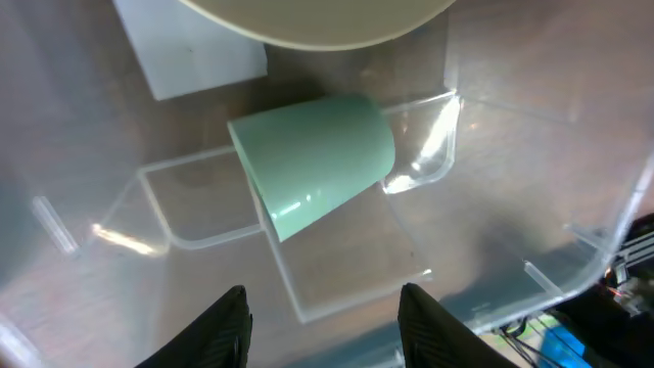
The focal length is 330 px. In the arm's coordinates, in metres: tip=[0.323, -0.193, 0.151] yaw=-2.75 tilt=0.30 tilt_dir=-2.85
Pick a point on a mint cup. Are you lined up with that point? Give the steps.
Mint cup: at (314, 146)
Where the gripper would land: (274, 168)
Error right in the picture ≈ 0.024 m
Error up in the picture ≈ 0.005 m
Picture right, in the arm's axes = (cos(yaw), sin(yaw)) = (cos(-2.75), sin(-2.75)) = (-0.924, -0.382)
Picture up, in the arm's axes = (-sin(yaw), cos(yaw)) = (0.382, -0.924)
Move = error right · picture right + error up · picture up = 0.024 · (-0.924, -0.382) + 0.005 · (0.382, -0.924) = (-0.020, -0.014) m
Target = tip + move = (0.323, -0.193) + (-0.020, -0.014) = (0.303, -0.207) m
Distance to move = √((-0.020)² + (-0.014)²) = 0.024 m
Lined up (within 0.02 m)? 0.024 ≥ 0.02, so no
